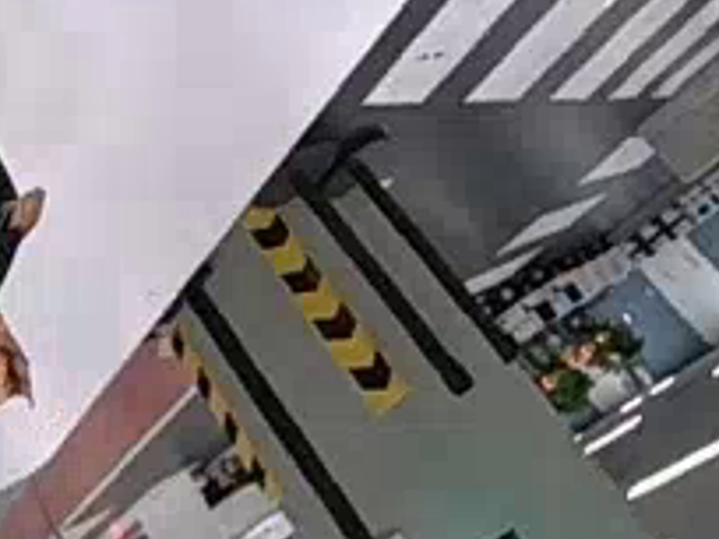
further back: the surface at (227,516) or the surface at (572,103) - The surface at (227,516).
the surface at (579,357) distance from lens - 10.7m.
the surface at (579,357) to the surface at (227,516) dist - 5.7m.
